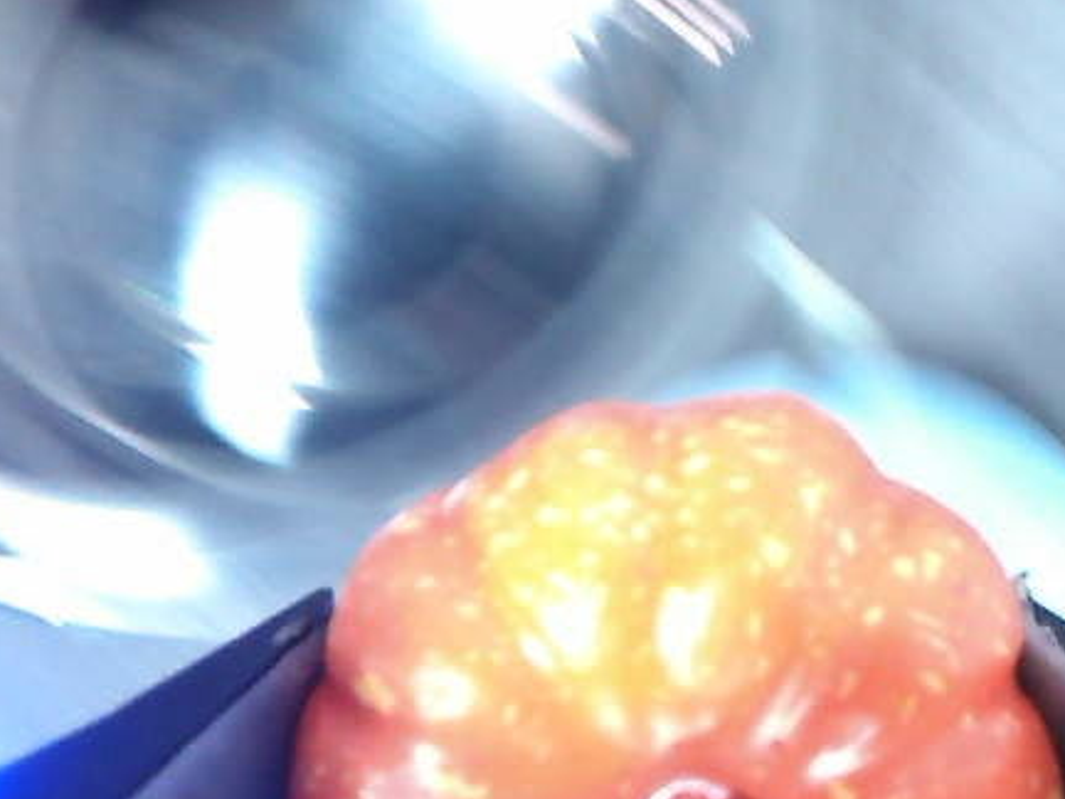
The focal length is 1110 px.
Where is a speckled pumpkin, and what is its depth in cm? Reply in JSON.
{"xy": [676, 681], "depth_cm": 10.5}
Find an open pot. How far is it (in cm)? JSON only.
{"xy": [334, 215], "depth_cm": 32.1}
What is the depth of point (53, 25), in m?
0.29
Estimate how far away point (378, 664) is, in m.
0.11
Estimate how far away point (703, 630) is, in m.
0.11
